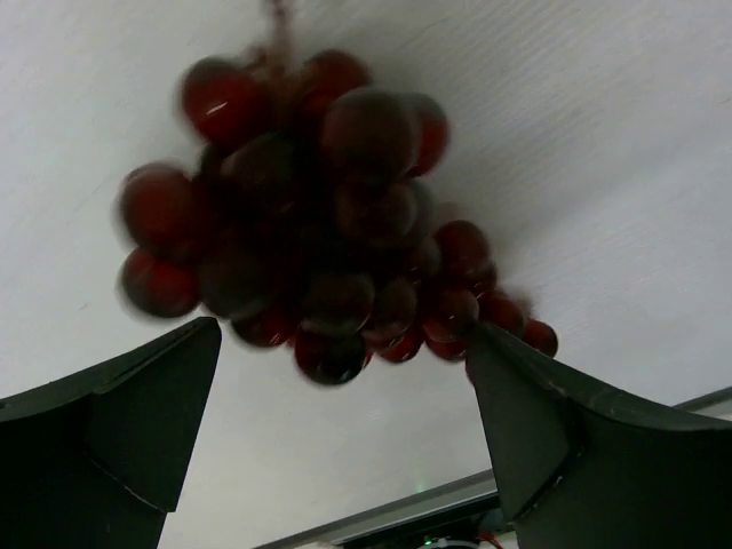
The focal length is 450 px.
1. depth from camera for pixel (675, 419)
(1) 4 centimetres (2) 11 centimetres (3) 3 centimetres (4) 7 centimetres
4
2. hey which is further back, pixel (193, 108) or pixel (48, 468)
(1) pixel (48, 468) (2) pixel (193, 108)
2
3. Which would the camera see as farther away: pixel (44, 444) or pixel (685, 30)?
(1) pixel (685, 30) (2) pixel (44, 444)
1
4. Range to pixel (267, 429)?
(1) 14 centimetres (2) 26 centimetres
2
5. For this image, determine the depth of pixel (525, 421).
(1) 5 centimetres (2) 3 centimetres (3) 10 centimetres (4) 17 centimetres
3
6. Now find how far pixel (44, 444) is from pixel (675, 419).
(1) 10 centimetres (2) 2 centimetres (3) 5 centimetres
1
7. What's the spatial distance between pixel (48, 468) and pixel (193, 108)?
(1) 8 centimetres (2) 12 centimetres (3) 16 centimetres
1
